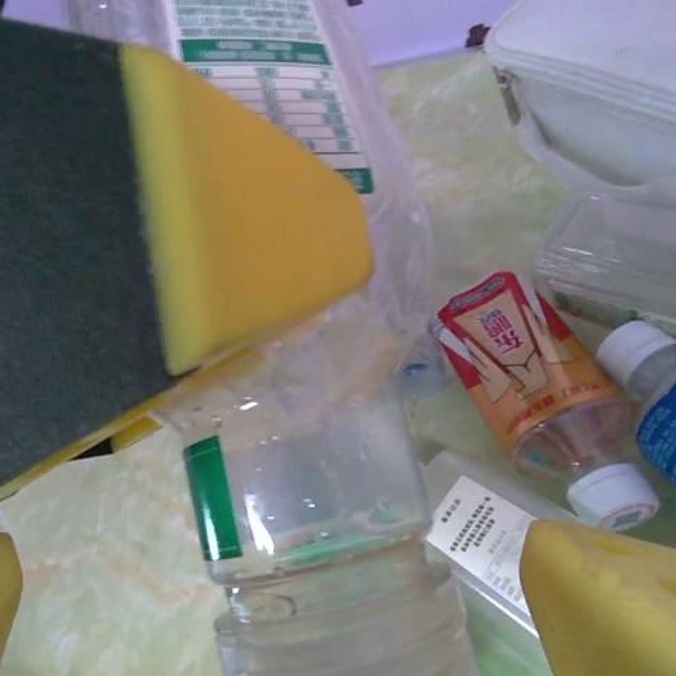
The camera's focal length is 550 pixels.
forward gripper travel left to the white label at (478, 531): 4.0 inches.
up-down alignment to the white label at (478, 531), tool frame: 3.7 inches down.
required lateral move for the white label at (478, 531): Right.
